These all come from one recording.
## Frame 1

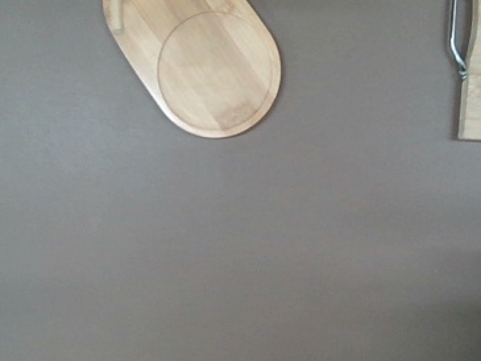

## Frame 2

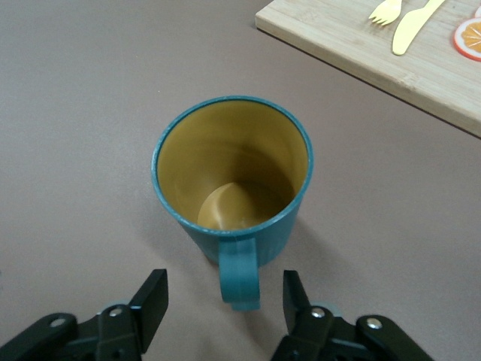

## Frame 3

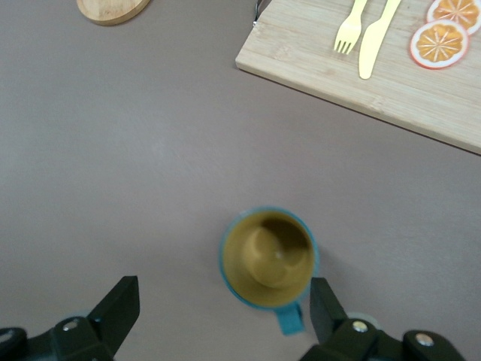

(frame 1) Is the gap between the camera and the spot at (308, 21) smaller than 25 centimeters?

no

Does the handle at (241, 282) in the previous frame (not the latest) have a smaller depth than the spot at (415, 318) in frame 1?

yes

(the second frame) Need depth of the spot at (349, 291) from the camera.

about 20.5 centimeters

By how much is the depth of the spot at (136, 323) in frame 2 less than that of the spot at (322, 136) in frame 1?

43.7 centimeters

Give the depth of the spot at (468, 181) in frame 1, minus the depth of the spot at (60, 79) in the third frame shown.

8.6 centimeters

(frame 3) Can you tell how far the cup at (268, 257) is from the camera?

about 32.8 centimeters

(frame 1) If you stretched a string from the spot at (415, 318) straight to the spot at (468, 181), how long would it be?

about 16.2 centimeters

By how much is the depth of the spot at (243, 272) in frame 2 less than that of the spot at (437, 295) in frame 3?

16.2 centimeters

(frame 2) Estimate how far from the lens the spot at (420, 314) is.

about 19.5 centimeters

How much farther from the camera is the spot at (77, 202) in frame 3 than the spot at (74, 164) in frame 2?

12.5 centimeters

